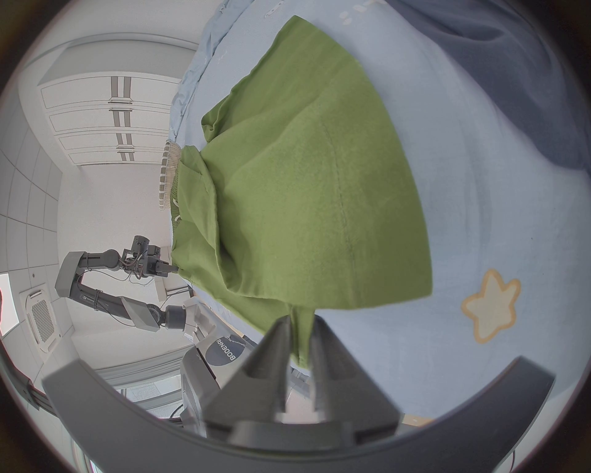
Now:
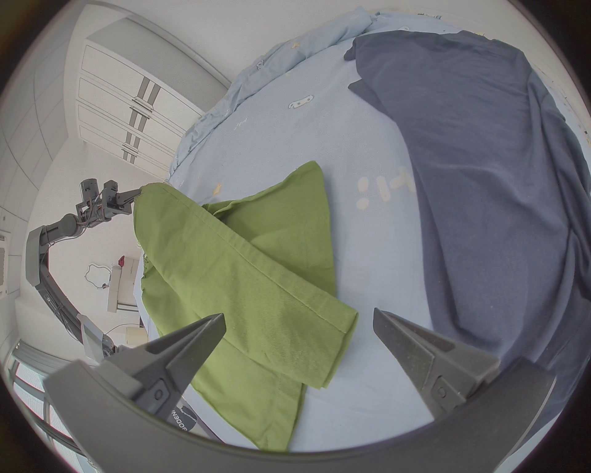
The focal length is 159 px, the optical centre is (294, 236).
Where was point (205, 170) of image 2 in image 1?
[202, 109]
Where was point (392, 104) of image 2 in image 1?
out of view
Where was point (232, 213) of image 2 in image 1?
[235, 101]
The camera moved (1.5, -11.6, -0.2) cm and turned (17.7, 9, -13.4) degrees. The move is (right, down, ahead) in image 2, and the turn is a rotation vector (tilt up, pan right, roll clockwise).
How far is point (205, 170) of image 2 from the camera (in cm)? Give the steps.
Same point in image 1: (202, 109)
Lens distortion: too large to triangulate
Estimated depth ≈ 41.0 cm
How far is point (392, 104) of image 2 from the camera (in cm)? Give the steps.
Same point in image 1: out of view, so can't triangulate
Estimated depth ≈ 11.5 cm
